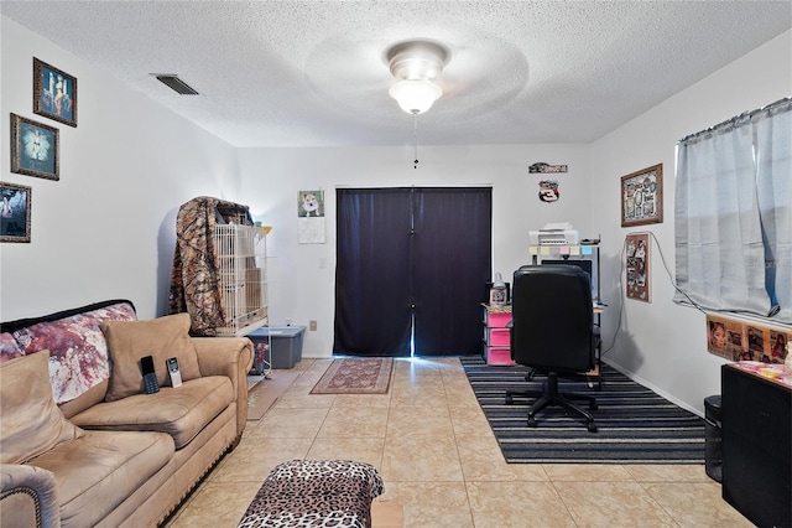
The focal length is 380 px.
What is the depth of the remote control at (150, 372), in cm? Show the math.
Edge pixels: (144, 356), (152, 394)
Physical size across the view ~ 22.1 cm
Size in the image = sqrt((152 - 144)**2 + (394 - 356)**2) = 39 px
Depth = focal length * physical size / size in the image = 380 * 22.1 / 39 = 215.3 cm
